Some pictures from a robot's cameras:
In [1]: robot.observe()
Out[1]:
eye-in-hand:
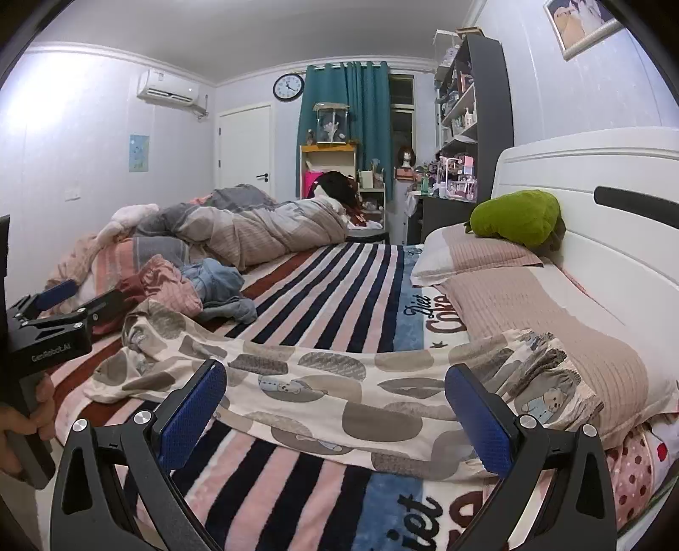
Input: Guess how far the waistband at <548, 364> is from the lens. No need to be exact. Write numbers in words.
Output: Ten inches
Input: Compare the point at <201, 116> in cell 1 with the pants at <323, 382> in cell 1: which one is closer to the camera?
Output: The pants at <323, 382> in cell 1
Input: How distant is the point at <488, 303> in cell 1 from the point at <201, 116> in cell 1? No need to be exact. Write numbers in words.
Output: One hundred fifty-three inches
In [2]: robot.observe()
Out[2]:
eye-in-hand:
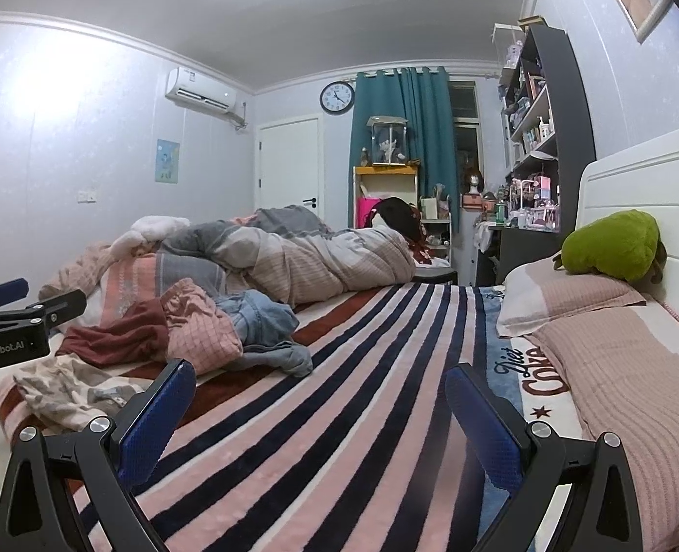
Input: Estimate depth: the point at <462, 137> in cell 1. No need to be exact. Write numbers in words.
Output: Fifty-seven inches
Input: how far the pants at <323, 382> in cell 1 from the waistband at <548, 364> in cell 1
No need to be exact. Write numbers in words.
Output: Fourteen inches
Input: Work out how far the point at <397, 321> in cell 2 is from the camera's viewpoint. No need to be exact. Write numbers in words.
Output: Thirty-five inches
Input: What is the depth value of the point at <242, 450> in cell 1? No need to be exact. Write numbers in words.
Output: Eleven inches
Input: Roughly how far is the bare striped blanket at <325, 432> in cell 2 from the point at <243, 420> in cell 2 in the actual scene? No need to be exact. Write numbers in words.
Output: Five inches
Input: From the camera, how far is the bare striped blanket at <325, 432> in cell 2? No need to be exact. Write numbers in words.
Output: Fifteen inches
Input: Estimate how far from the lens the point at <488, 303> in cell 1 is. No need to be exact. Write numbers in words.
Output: Twenty-one inches
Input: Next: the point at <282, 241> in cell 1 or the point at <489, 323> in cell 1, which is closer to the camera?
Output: The point at <489, 323> in cell 1
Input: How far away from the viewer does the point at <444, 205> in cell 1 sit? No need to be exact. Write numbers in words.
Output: Fifty-four inches
